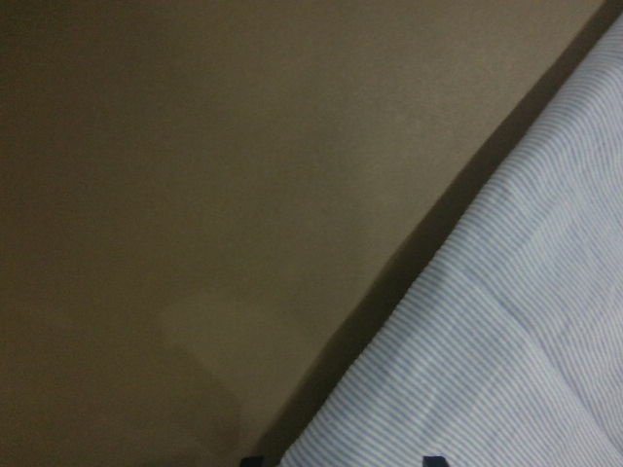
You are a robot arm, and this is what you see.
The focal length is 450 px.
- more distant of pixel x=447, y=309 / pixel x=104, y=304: Pixel x=447, y=309.
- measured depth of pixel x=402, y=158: 165 mm.
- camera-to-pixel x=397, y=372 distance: 170 mm.
